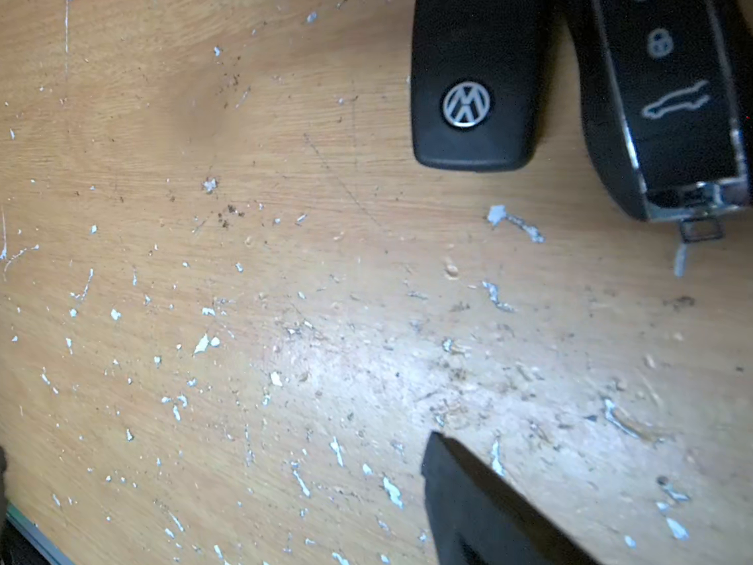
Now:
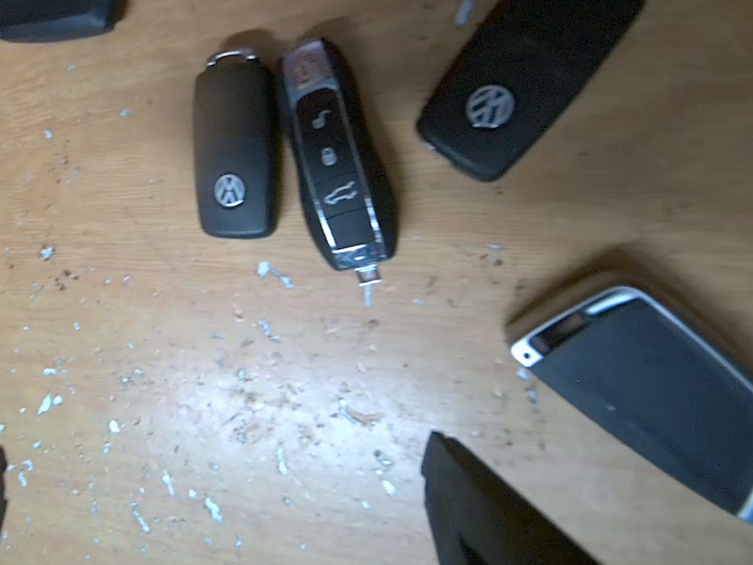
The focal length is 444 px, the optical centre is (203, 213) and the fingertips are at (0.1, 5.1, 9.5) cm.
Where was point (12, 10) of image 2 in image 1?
out of view
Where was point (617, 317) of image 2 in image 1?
out of view
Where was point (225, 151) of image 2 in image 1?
[464, 50]
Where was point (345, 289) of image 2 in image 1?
[638, 249]
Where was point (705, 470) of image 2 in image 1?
out of view
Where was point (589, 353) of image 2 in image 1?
out of view
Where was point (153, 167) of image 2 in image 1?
[343, 83]
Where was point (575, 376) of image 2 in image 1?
out of view
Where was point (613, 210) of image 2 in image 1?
out of view
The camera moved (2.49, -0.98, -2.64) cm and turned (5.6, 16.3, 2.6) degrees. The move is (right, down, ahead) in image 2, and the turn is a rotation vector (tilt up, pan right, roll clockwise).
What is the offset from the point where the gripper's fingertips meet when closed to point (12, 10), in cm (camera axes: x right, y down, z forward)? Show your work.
In image 1: out of view, so can't triangulate
Estimated depth ≈ 20.6 cm
Right of the camera ≈ -8.9 cm
Down from the camera ≈ -8.8 cm
From the fingertips = (right, down, depth) − fingertips = (-8.9, -8.8, 20.6) − (0.1, 5.1, 9.5) = (-9.0, -13.9, 11.1) cm
Between the fingers? no
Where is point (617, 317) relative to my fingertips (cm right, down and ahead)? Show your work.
In image 1: out of view, so can't triangulate
Estimated depth ≈ 13.2 cm
Right of the camera ≈ 12.3 cm
Down from the camera ≈ 2.9 cm
From the fingertips = (right, down, depth) − fingertips = (12.3, 2.9, 13.2) − (0.1, 5.1, 9.5) = (12.2, -2.2, 3.7) cm
Between the fingers? no
